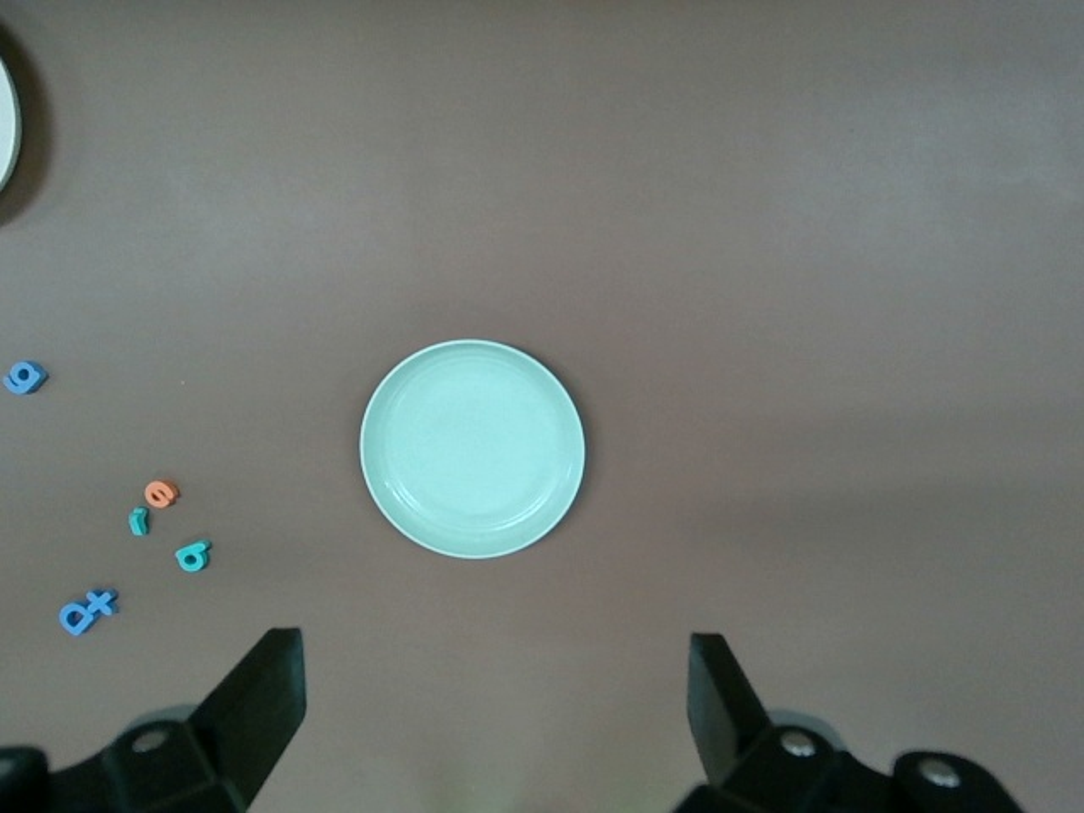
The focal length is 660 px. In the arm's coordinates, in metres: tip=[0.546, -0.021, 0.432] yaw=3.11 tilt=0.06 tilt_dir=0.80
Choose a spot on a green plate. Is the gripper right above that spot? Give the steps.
Green plate: pixel (471, 431)
Going straight down, the gripper lands at: (548, 400)
Error right in the image ≈ -0.070 m
Error up in the image ≈ -0.029 m
Image right, in the arm's axes = (cos(yaw), sin(yaw)) = (cos(3.11), sin(3.11)) = (-1.000, 0.032)
Image up, in the arm's axes = (-sin(yaw), cos(yaw)) = (-0.032, -1.000)
Move = error right × image right + error up × image up = -0.070 × (-1.000, 0.032) + (-0.029) × (-0.032, -1.000) = (0.071, 0.027) m
Goal = tip + move = (0.546, -0.021) + (0.071, 0.027) = (0.617, 0.006) m
Distance to move = √(0.071² + 0.027²) = 0.076 m
Lined up (within 0.02 m)? 0.076 ≥ 0.02, so no
